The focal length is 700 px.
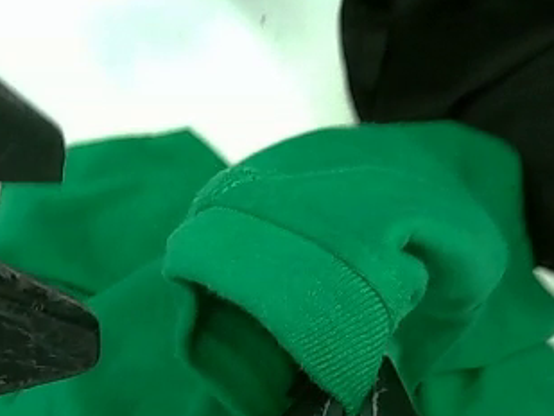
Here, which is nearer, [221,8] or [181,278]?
[181,278]

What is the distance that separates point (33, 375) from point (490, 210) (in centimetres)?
21.6

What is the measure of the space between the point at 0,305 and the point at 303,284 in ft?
0.163

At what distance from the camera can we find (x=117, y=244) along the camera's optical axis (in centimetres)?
32.4

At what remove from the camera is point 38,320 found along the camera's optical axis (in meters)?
0.127

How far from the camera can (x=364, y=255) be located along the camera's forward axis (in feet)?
0.417

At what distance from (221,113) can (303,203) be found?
22.7cm

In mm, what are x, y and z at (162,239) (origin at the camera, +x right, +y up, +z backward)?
(-51, -15, -329)

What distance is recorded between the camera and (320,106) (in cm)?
35.5

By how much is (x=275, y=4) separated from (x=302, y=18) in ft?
0.055

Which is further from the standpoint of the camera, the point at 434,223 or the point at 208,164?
the point at 208,164

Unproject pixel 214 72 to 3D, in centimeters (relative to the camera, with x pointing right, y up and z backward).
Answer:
(-3.0, 6.7, -37.1)

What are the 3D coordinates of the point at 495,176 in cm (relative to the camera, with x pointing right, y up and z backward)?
(9.6, 1.4, -30.4)

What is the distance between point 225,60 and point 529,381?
217 mm

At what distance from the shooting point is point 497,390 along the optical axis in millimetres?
279

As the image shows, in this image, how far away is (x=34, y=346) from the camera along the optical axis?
129 mm

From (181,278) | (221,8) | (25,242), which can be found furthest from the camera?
(221,8)

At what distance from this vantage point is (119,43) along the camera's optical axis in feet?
1.267

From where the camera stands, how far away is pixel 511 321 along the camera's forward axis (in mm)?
283

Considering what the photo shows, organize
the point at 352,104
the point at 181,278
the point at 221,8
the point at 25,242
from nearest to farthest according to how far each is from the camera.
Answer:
1. the point at 181,278
2. the point at 25,242
3. the point at 352,104
4. the point at 221,8

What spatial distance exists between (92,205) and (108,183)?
1.4 cm

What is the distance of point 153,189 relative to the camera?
0.343 m

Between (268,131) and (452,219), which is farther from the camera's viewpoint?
(268,131)
